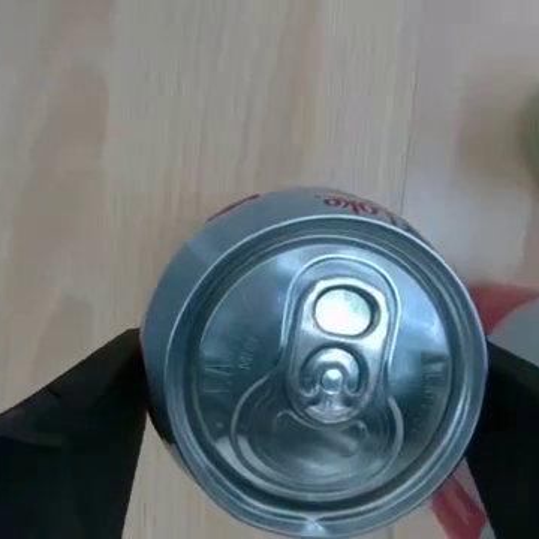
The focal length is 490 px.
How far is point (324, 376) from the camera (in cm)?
8.7
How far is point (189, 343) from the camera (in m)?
0.086
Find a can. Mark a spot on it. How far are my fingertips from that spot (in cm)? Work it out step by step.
Where the fingertips would meet: pixel (306, 354), depth: about 10.9 cm
Can: pixel (315, 342), depth: about 8.7 cm
Ahead = object depth - fingertip depth = 8.7 - 10.9 = -2.2 cm
Right of the fingertips: about -0.1 cm
Down from the fingertips: about -0.6 cm
Total distance = sqrt(ahead^2 + right^2 + down^2) = sqrt((-2.2)^2 + (-0.1)^2 + (-0.6)^2) = 2.3 cm
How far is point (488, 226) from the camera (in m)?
0.249
